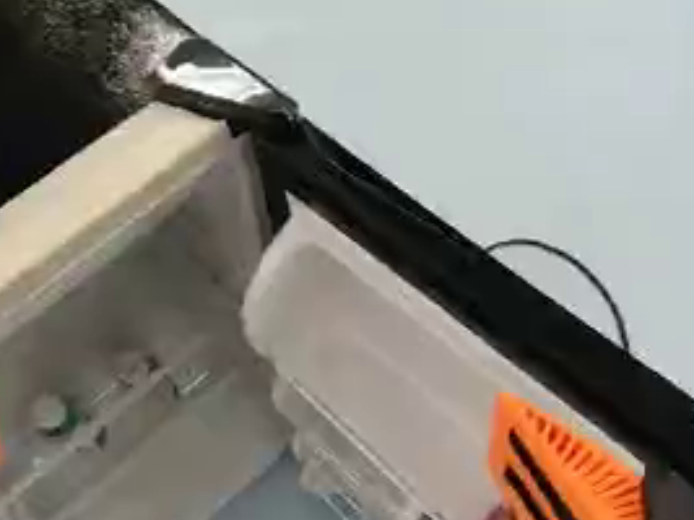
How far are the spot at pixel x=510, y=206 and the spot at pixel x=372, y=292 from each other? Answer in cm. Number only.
99.2
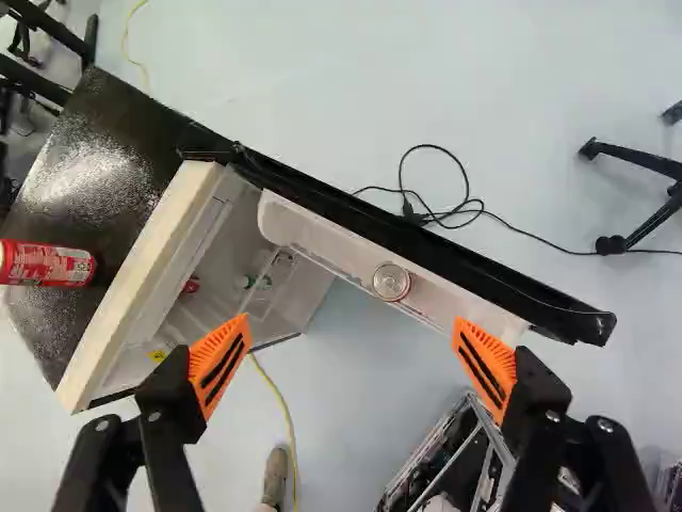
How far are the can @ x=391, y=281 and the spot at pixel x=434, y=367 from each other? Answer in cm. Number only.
78.3
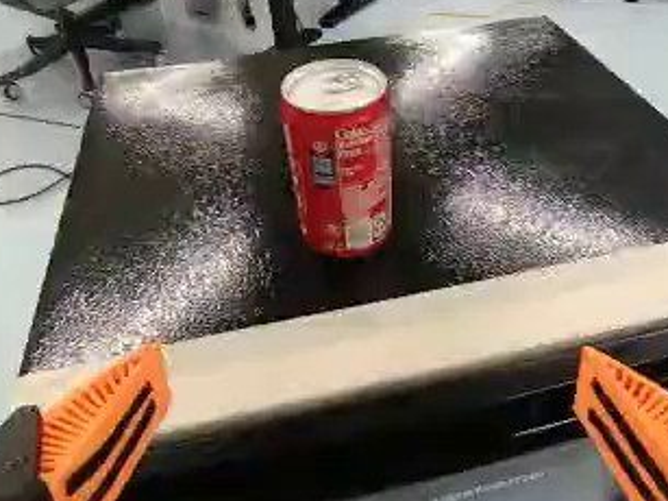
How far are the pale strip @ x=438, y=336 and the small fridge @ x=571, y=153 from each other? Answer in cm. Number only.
20.5
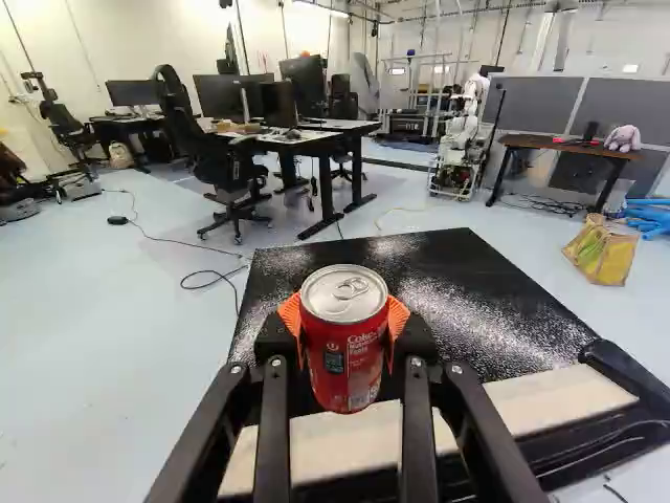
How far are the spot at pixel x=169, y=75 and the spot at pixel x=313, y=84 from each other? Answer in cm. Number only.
97.2
